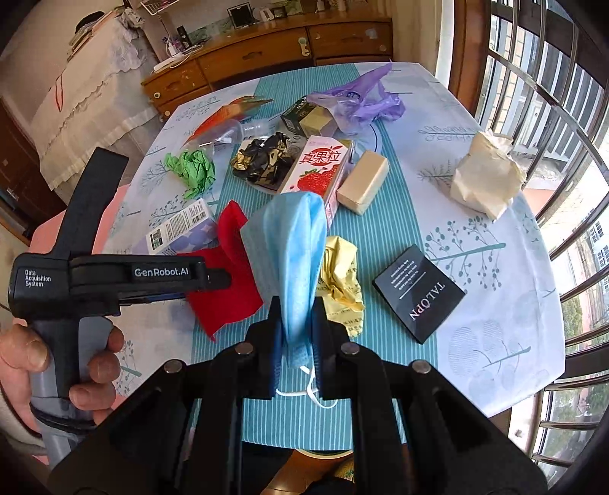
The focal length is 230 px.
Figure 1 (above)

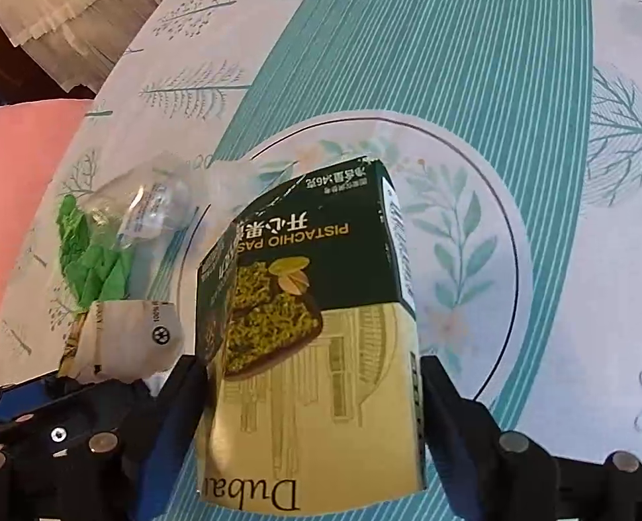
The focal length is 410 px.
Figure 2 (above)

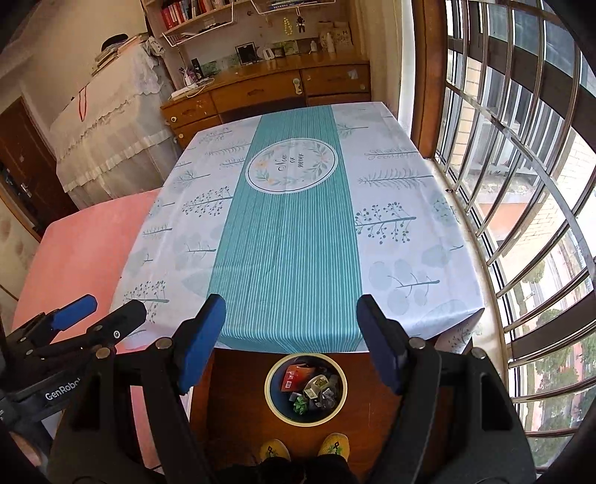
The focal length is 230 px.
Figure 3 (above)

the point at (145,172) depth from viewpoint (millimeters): 1362
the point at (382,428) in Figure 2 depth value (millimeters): 88
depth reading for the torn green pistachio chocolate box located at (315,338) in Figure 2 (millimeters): 104
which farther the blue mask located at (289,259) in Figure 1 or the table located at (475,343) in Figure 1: table
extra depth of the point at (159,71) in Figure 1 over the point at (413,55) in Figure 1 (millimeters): 263
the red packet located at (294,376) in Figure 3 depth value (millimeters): 693
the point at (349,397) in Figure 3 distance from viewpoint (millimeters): 706
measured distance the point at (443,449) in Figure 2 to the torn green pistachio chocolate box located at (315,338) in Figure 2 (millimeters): 43
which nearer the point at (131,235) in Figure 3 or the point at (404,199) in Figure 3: point at (404,199) in Figure 3
